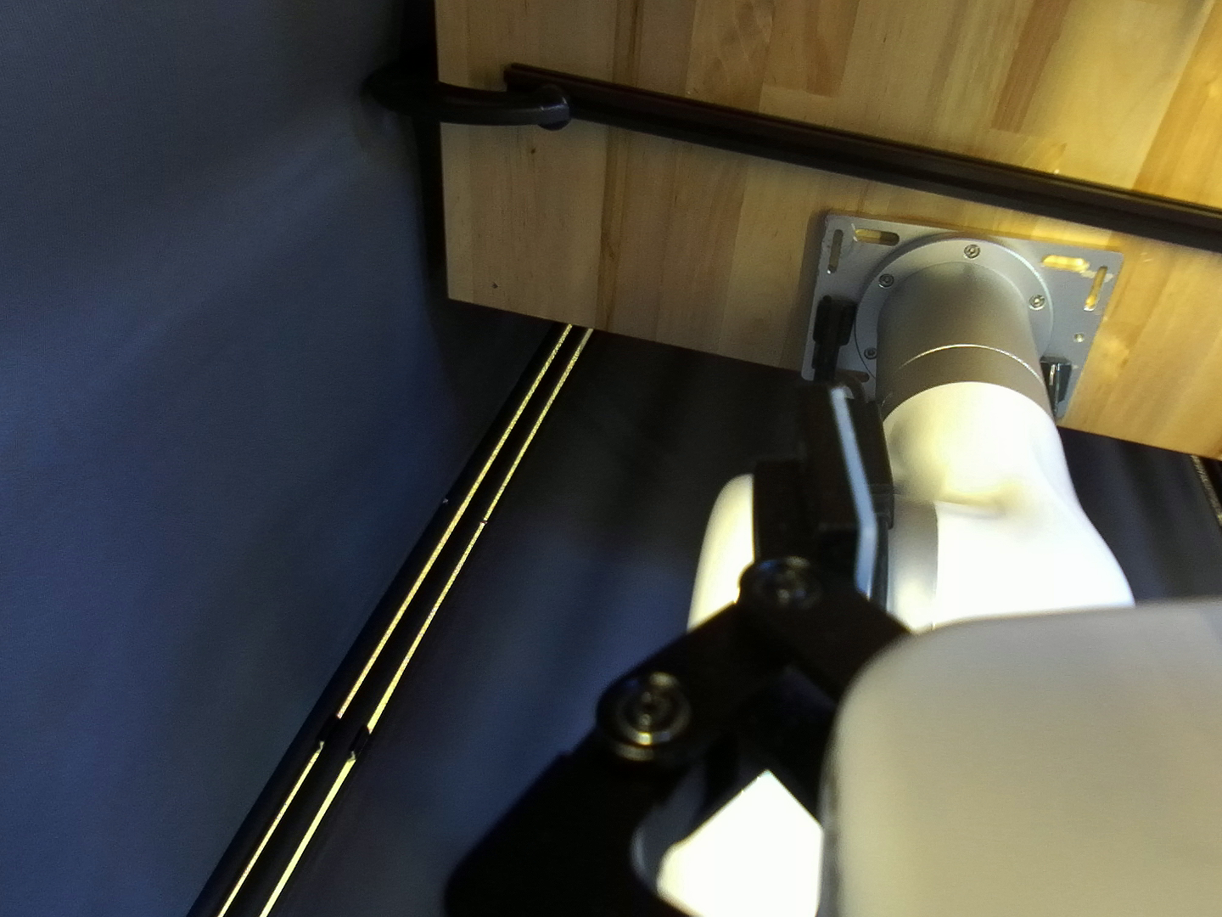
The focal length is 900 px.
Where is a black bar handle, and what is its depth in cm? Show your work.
Position in the image: (414, 93)
Endpoints: (364, 85), (570, 113)
Apparent size = sqrt((570 - 364)**2 + (113 - 85)**2) = 208 px
Actual size ~ 11.9 cm
Distance from the camera = focal length * actual size / apparent size = 900 * 11.9 / 208 = 51.5 cm
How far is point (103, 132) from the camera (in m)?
0.343
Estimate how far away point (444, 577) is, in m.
0.768
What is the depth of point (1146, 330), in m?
0.574
